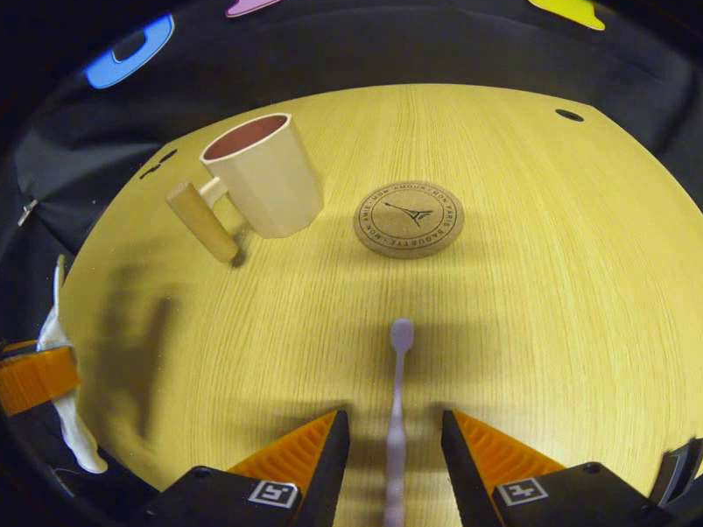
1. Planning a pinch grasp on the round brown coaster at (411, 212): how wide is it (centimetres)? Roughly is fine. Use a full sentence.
The round brown coaster at (411, 212) is approximately 10 cm in width.
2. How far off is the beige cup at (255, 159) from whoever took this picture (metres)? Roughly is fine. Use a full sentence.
The z-distance from the camera to the beige cup at (255, 159) is 0.16 m.
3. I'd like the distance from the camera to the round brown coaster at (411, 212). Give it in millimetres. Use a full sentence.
Measured from the camera, the round brown coaster at (411, 212) is 240 mm away.
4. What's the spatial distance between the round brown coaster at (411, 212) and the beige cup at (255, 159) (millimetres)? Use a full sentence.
Measured in 3D, the distance from the round brown coaster at (411, 212) to the beige cup at (255, 159) is 141 mm.
